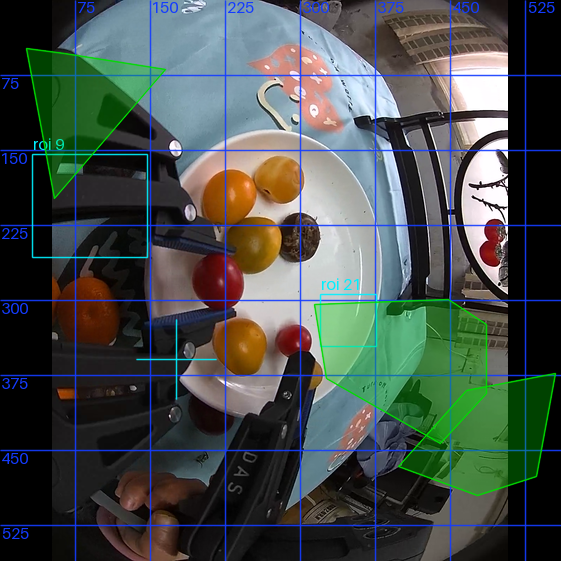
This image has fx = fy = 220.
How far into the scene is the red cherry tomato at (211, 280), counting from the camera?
0.101 metres
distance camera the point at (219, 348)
0.134 metres
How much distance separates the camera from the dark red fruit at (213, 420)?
0.132 metres
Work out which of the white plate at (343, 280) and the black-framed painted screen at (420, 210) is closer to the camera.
the white plate
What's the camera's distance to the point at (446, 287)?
0.326 metres
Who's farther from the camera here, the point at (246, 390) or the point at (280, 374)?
the point at (280, 374)
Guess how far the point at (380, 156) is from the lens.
0.311 metres
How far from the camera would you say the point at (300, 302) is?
0.211 metres
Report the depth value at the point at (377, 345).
0.341 metres
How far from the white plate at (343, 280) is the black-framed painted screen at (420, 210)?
0.231 metres
